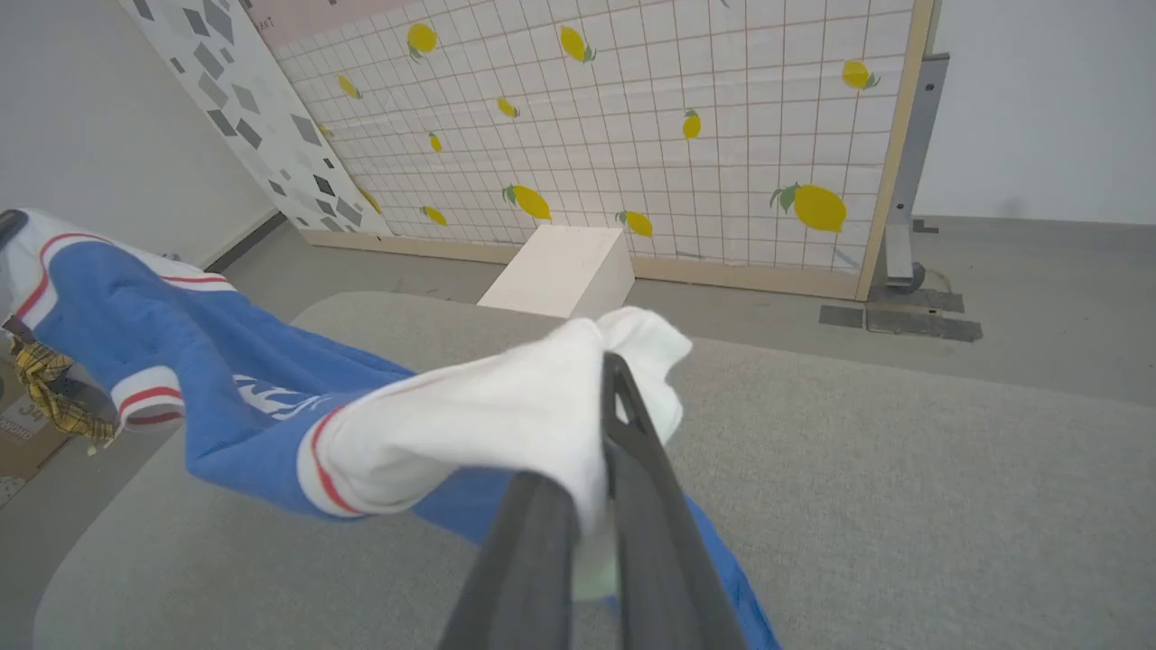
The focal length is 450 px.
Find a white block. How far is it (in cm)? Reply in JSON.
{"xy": [567, 276], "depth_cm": 90.6}
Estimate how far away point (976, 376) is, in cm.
68.4
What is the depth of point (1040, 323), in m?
0.714
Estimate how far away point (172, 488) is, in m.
0.455
